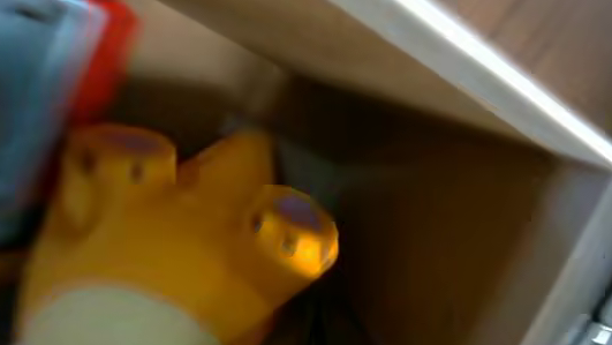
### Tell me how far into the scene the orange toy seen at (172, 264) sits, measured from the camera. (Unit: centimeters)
approximately 8.3 centimeters

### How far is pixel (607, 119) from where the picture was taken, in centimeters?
approximately 18.9 centimeters

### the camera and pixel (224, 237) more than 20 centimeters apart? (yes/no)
no

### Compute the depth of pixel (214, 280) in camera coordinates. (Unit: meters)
approximately 0.084 meters

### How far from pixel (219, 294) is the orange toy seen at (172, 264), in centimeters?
approximately 1.2 centimeters

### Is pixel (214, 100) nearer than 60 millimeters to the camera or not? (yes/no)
no

